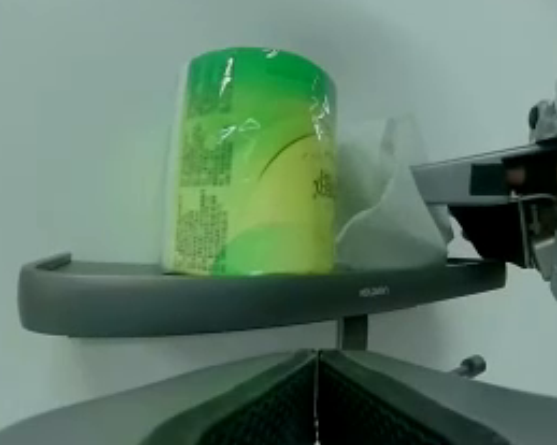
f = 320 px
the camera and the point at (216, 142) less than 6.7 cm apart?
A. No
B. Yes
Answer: A
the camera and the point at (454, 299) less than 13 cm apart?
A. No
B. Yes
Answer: A
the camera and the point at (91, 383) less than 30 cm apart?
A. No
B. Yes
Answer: B
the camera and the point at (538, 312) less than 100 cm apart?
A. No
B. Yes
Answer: B
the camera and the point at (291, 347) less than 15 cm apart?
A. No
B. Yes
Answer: A
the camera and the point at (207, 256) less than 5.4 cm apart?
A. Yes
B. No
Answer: B
